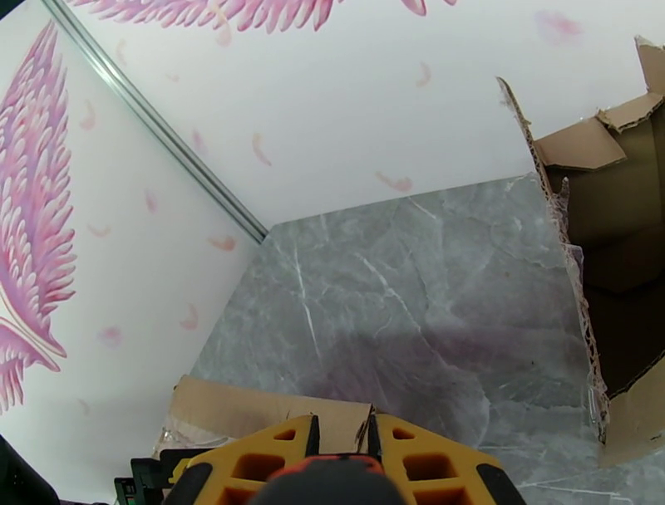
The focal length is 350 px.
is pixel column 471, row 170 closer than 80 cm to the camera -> yes
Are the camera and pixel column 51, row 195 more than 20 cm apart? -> yes
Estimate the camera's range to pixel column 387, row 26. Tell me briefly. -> 36.6 cm from the camera.
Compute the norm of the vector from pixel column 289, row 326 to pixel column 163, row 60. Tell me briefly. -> 54.9 cm or so.
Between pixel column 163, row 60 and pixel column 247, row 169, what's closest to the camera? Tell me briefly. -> pixel column 163, row 60
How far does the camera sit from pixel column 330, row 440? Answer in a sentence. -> The depth is 17.9 cm.
